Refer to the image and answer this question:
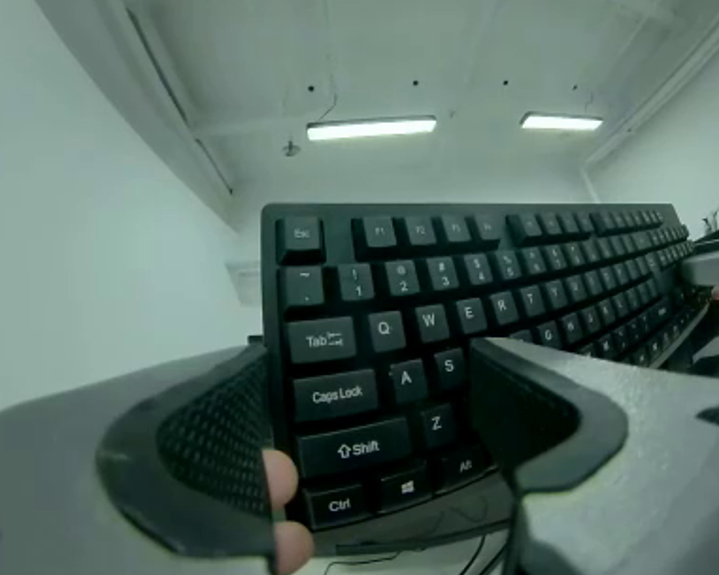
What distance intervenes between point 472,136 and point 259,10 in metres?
2.835

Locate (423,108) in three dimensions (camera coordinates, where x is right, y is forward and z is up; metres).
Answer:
(0.714, 2.636, 1.931)

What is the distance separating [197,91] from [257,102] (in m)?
0.619

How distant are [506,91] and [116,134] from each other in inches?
145.29

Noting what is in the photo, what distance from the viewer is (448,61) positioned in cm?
208.0

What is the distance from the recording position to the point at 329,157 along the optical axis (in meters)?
3.296

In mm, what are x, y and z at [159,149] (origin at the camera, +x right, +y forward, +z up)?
(-1753, 1960, 1078)

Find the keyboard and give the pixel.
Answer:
[404, 349]

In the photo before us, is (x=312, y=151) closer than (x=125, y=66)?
No

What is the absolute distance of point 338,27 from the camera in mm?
1681

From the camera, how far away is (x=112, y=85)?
1263mm

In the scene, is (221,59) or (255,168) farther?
(255,168)

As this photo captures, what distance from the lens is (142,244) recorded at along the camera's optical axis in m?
1.596

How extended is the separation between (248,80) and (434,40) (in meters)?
1.808

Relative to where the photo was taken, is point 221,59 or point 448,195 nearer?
point 221,59

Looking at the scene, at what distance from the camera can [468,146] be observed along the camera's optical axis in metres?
3.268

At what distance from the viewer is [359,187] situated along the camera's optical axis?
11.729ft

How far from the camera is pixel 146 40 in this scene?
1382 millimetres
